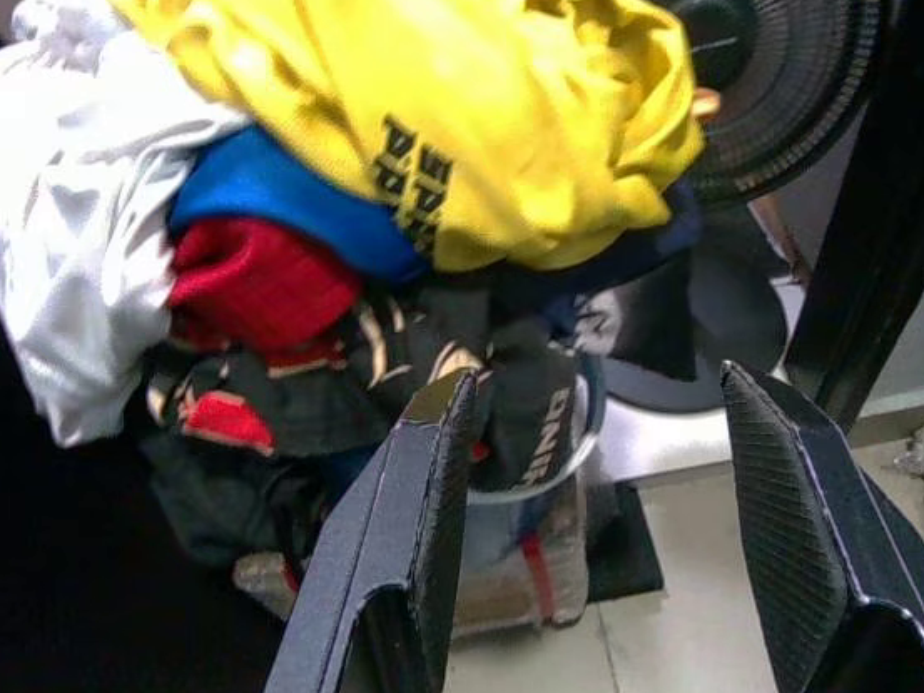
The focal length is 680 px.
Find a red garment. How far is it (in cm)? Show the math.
Location: (263, 288)
Opposite edges: (175, 280), (360, 292)
Apparent span = sqrt((360 - 175)^2 + (292 - 280)^2) = 185 px
Real span ≈ 7.5 cm
Depth = focal length * real span / apparent span = 680 * 7.5 / 185 = 27.6 cm
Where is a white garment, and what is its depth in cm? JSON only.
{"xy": [89, 122], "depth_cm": 29.4}
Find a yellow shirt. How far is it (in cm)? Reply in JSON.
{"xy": [467, 67], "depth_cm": 28.1}
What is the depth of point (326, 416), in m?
0.307
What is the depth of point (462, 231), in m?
0.280
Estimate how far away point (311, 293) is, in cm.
28.0
